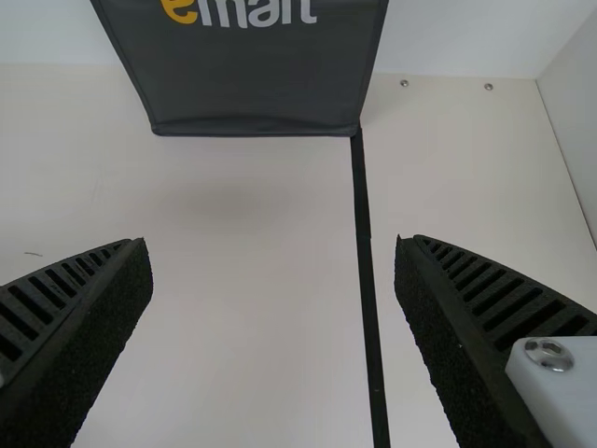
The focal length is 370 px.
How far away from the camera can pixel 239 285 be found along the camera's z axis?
1.441ft

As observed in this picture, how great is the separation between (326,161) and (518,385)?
47.2 centimetres

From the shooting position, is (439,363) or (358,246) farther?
(358,246)

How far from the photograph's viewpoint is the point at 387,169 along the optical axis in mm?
519

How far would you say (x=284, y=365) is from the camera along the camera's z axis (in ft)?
1.32

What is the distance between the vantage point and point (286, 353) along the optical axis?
1.342 ft

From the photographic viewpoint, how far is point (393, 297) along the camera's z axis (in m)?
0.44

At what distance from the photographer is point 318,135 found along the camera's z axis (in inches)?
21.06

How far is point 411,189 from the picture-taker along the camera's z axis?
508mm

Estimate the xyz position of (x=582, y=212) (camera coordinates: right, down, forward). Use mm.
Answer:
(398, -16, 510)

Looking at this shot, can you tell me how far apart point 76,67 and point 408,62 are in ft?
1.72

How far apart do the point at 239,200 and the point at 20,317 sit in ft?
1.36

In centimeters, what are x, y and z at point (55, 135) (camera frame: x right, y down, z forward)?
(-34.8, -12.5, 51.8)

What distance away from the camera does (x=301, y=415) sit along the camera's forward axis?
38.3 centimetres

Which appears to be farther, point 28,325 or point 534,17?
point 534,17

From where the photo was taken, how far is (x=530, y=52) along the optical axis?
1.836 feet

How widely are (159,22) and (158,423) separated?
0.41 m

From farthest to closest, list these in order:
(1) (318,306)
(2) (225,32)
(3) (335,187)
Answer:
(3) (335,187)
(1) (318,306)
(2) (225,32)

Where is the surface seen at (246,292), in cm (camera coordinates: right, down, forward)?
(-6.2, 8.2, 43.6)

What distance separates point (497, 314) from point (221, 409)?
14.69 inches

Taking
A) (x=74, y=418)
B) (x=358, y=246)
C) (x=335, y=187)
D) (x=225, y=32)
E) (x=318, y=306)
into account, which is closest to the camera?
(x=74, y=418)

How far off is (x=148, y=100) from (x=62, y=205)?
6.99 inches
